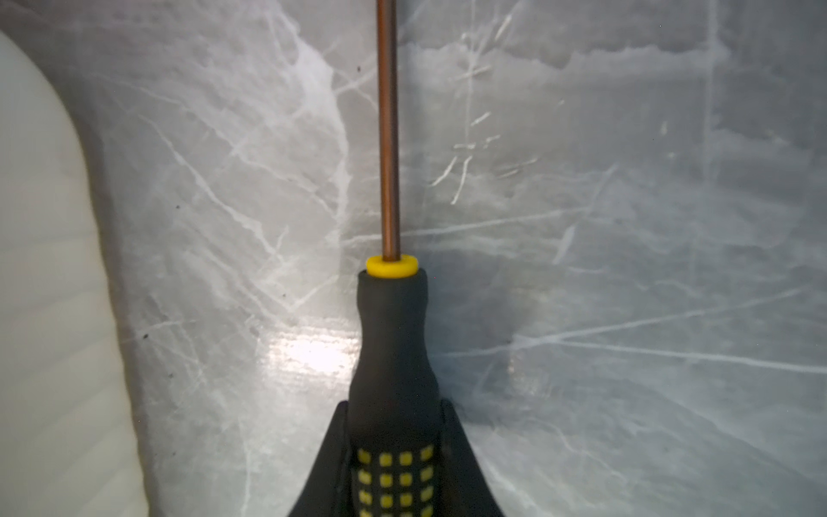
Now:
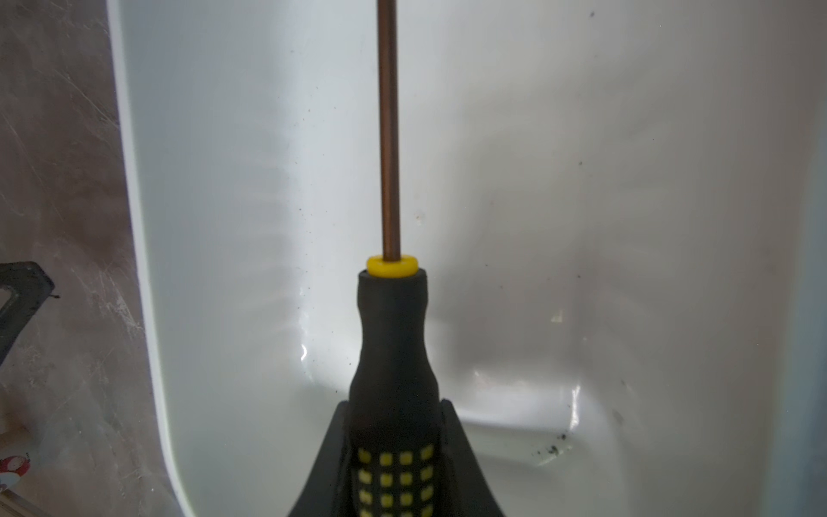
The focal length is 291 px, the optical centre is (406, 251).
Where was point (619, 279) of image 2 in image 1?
[161, 431]
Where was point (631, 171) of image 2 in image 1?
[150, 345]
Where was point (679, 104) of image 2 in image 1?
[169, 297]
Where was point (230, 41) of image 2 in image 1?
out of view
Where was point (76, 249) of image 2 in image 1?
out of view
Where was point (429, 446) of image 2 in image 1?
on the gripper
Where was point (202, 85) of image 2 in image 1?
out of view
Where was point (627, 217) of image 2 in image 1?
[156, 383]
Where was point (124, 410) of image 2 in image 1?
out of view
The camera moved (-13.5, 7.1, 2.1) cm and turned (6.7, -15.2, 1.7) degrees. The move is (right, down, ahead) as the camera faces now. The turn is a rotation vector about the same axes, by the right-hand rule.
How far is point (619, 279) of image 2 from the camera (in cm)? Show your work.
Match in image 1: (161, 431)
Lens distortion: small, but non-square pixels can throw off triangulation
Depth by eye ≈ 10.2 cm
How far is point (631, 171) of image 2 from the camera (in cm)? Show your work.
Match in image 1: (150, 345)
Lens distortion: small
With the camera's turn undone = (150, 345) rotated by (-6.7, 15.2, -1.7) degrees = (259, 370)
Disparity in x = 259 - 631 = -372 px
Pixels from centre = 259 - 406 = -147 px
Depth = (focal length × move right - pixels from centre × move ahead) / disparity = (291 × (-13.5) - (-147) × 2.1) / (-372) = (-3928.5 - (-308.7)) / (-372) = -3619.8 / (-372) = 9.7 cm
